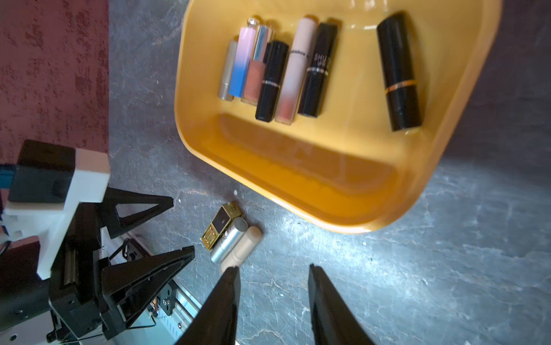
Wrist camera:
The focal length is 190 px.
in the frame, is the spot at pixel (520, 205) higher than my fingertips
Yes.
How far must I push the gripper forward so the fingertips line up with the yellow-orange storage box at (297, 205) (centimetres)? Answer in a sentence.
Projected onto the approach axis, the distance from the fingertips to the yellow-orange storage box at (297, 205) comes to 6.0 cm.
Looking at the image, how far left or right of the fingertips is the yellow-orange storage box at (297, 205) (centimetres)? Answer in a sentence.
The left/right gap between the gripper fingers and the yellow-orange storage box at (297, 205) measures 1.9 cm to the right.
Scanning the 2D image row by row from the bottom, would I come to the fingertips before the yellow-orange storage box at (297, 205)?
Yes.
